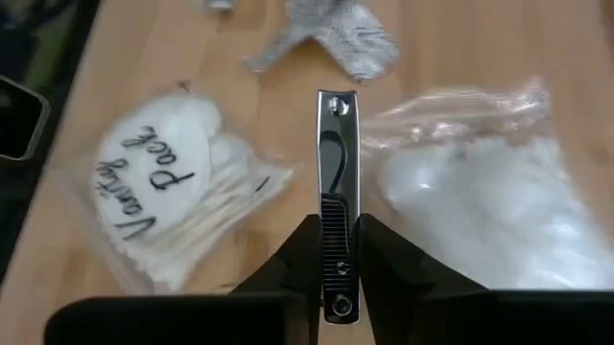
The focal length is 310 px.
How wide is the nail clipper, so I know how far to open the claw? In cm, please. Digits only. 1.3
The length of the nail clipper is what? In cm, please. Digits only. 7.5
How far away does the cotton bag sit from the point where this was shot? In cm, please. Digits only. 11.5
